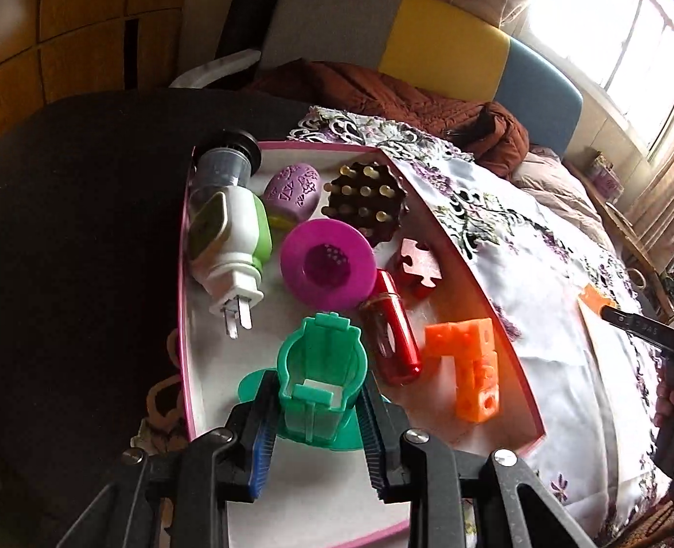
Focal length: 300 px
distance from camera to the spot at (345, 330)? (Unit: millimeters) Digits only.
111

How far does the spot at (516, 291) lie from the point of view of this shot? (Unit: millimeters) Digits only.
260

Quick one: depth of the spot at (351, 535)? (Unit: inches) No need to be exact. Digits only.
4

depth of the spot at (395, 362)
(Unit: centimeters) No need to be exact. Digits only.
15

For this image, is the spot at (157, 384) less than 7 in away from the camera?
Yes

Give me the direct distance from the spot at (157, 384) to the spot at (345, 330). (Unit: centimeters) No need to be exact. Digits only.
11

